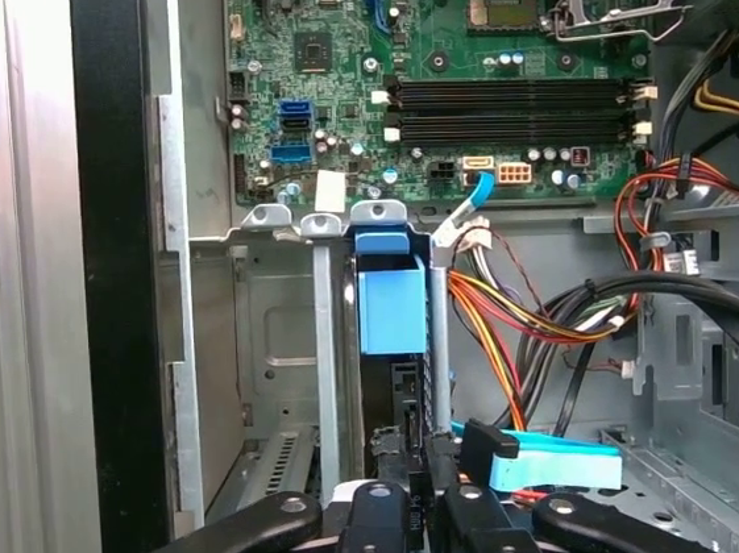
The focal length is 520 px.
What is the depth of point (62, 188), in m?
0.31
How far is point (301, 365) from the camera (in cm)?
31.7
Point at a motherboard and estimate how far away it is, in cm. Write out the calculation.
Pixel: (399, 70)
Edges: (229, 77), (646, 77)
Size in the image = 646 - 229 = 417 px
Real size: about 23.9 cm
Depth = focal length * real size / size in the image = 520 * 23.9 / 417 = 29.8 cm
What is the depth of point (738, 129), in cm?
31.6
